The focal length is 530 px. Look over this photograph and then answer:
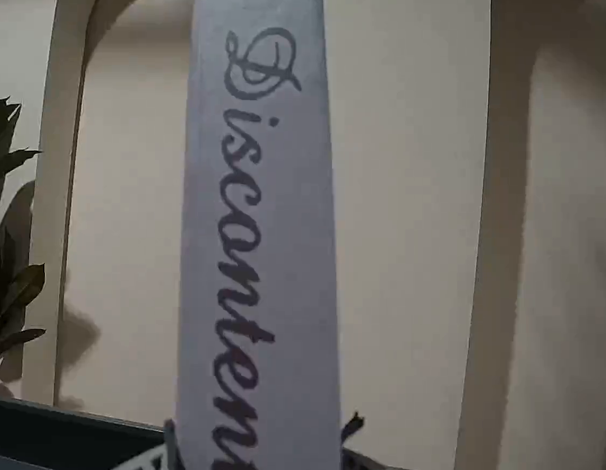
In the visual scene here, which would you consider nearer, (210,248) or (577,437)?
(210,248)

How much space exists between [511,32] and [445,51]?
0.327 metres

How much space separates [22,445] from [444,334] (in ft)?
3.669

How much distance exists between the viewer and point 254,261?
0.398ft

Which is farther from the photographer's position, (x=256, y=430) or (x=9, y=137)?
(x=9, y=137)

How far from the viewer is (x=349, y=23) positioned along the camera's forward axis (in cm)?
147.6

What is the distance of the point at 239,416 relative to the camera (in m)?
0.109

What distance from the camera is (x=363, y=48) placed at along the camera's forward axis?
4.797 feet

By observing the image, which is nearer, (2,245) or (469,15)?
(469,15)

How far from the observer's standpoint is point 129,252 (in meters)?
1.695

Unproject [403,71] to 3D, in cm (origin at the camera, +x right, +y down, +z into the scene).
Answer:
(26.8, -43.5, 144.1)

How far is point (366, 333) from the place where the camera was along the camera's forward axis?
4.518ft

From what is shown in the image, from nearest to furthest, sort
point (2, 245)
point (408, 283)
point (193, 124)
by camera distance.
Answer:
point (193, 124), point (408, 283), point (2, 245)

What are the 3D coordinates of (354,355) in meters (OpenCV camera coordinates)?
(0.142, 0.313, 1.374)

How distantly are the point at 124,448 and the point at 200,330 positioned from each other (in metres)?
0.338

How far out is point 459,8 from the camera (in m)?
1.440

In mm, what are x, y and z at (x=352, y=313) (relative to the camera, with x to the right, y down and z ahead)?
(135, 202, 1387)

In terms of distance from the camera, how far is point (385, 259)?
1392 mm

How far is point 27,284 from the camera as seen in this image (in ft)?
4.707

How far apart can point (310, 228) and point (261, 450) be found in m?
0.051

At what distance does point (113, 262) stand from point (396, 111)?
1.003 meters

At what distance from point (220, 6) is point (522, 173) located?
1562 millimetres

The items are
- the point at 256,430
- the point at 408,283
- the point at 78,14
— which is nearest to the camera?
the point at 256,430
